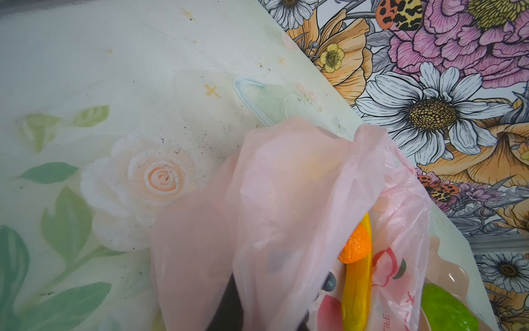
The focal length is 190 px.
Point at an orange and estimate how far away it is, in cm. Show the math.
Pixel: (357, 248)
Opposite edges: (347, 263), (368, 232)
Size in the image = sqrt((368 - 347)^2 + (263 - 232)^2) = 37 px
Physical size ≈ 4.8 cm
Distance from the camera = focal length * physical size / size in the image = 190 * 4.8 / 37 = 24.6 cm
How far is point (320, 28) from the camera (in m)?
0.45
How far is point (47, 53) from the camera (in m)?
0.17
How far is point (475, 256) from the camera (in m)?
0.68
